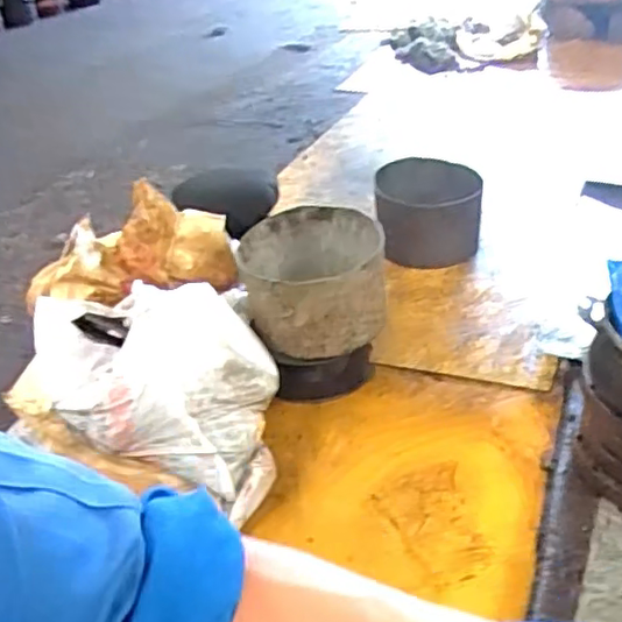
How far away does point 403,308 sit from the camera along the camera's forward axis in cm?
157.4

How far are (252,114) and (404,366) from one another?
1.31 meters

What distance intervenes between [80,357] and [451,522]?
2.171 ft

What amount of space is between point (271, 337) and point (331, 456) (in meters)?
0.24

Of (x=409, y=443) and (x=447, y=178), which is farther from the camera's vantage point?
(x=447, y=178)

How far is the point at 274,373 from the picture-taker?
4.223ft

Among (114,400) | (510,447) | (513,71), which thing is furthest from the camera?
(513,71)

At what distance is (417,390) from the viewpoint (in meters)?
1.37

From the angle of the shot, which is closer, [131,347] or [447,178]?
[131,347]

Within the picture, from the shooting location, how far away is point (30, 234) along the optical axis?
184.6 cm

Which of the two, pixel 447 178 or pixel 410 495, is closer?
pixel 410 495

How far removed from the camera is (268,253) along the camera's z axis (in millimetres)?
1373

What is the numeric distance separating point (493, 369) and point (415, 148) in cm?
96.7

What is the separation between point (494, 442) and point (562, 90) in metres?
1.68

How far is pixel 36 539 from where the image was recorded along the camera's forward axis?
0.966 feet

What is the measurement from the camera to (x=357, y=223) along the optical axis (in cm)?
137.0

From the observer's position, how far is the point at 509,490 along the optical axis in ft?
3.77

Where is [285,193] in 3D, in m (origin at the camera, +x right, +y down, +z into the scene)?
(-0.069, -0.327, 2.021)

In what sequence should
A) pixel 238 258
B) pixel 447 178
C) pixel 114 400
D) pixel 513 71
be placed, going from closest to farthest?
pixel 114 400, pixel 238 258, pixel 447 178, pixel 513 71

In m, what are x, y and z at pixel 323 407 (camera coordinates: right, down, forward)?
(0.024, 0.184, 1.347)

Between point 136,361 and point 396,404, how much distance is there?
0.49m

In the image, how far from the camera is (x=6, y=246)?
1.83 m

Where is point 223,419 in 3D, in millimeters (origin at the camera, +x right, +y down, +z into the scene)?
(-146, 182, 1184)
